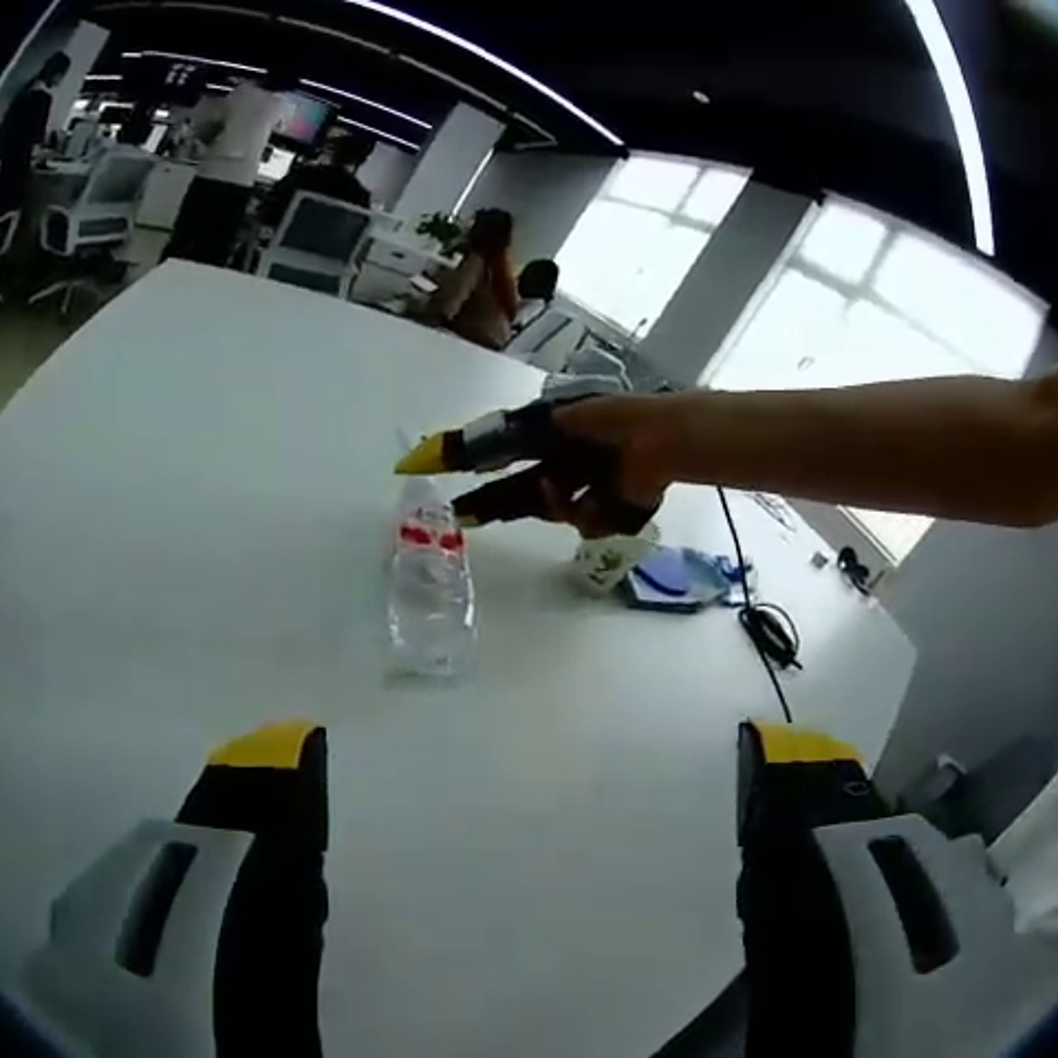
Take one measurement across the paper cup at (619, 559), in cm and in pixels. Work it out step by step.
True size ≈ 8.4 cm
Endpoints: (572, 572), (651, 551)
Size in the image = √((651 − 572)² + (572 − 551)²) = 82 px
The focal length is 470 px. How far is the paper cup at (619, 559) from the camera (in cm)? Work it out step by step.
Distance from the camera = focal length × true size ÷ size in the image = 470 × 8.4 ÷ 82 = 48.1 cm
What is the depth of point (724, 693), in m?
0.448
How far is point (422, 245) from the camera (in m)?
3.172
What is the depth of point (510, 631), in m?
0.364
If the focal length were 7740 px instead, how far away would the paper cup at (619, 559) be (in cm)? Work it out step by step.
Distance from the camera = focal length × true size ÷ size in the image = 7740 × 8.4 ÷ 82 = 792.9 cm
